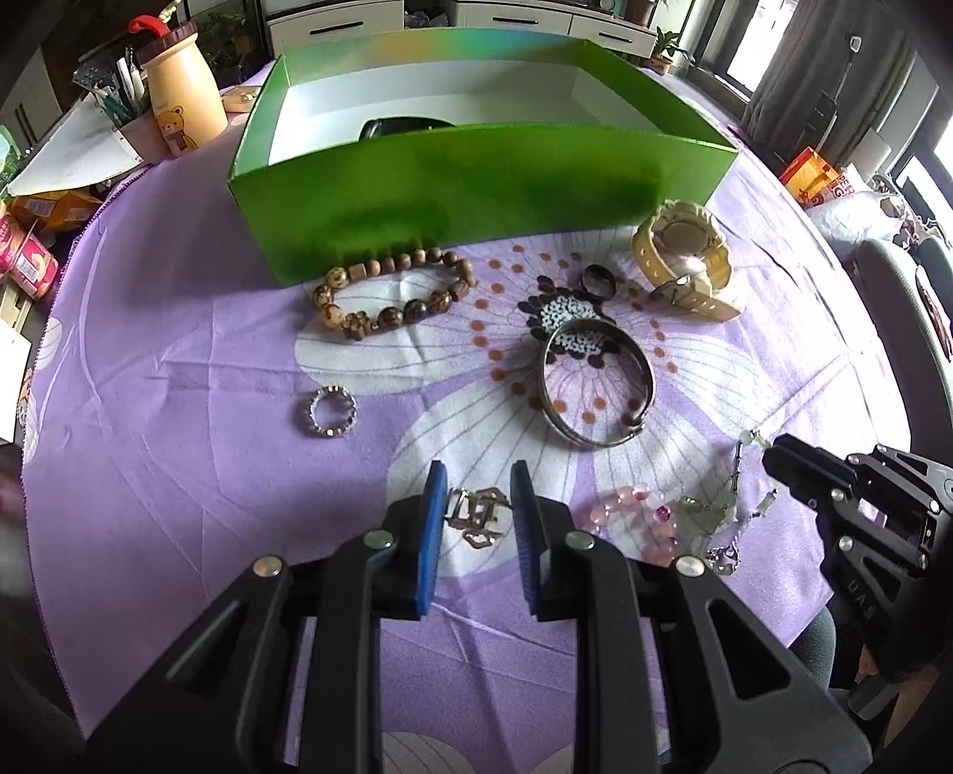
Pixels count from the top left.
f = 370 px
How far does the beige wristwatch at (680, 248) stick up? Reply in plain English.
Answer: I'd say 0.037 m.
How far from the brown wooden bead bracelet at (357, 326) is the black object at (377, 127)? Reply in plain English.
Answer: Estimated: 0.139 m.
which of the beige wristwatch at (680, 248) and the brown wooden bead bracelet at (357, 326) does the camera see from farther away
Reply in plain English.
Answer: The beige wristwatch, I'd say.
